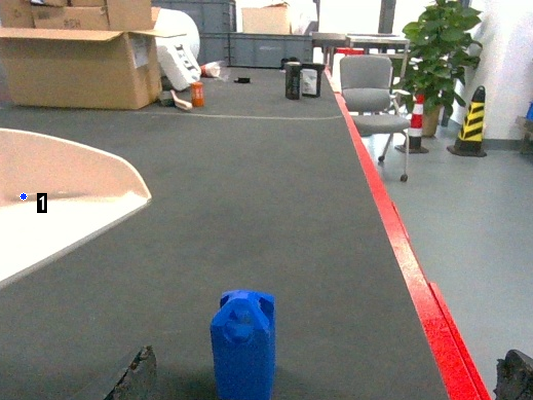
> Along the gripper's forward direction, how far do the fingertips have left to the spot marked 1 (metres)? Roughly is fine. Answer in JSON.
{"answer_m": 0.25}
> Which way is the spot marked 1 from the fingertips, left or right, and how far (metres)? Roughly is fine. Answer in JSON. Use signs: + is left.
{"left_m": 0.25}
